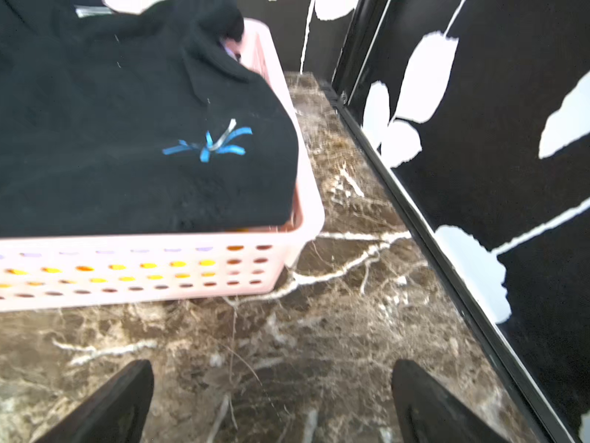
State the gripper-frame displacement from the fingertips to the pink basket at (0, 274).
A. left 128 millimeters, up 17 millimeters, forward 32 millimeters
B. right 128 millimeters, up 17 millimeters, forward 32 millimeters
A
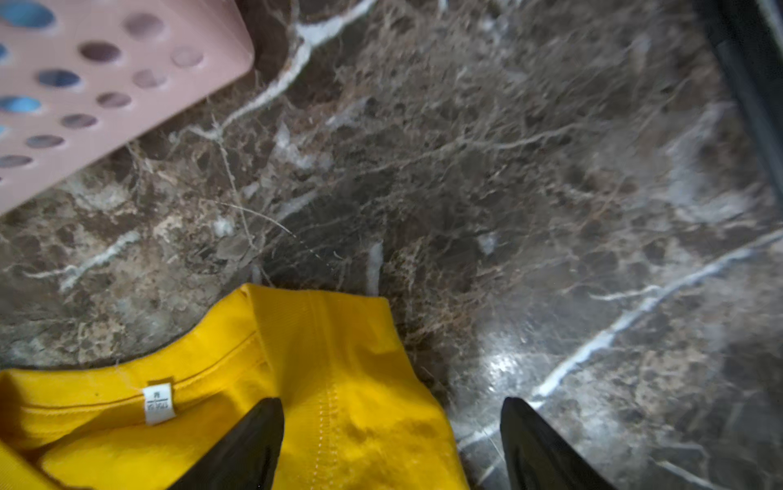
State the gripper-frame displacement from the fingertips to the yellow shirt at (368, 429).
Left 8 millimeters, down 12 millimeters, forward 1 millimeter.
